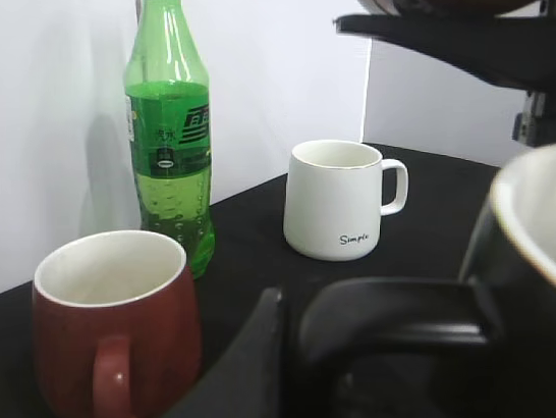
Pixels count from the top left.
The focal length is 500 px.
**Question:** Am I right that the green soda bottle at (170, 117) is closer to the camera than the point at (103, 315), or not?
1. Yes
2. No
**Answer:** 2

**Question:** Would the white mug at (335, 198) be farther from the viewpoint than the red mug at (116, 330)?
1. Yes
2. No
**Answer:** 1

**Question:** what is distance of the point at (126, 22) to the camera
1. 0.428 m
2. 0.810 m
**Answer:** 1

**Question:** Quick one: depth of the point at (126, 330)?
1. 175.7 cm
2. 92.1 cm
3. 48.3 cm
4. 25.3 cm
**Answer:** 4

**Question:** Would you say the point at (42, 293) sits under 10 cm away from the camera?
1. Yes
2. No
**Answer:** 2

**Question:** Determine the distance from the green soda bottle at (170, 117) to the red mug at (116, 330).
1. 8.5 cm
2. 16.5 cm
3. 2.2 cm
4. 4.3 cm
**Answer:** 2

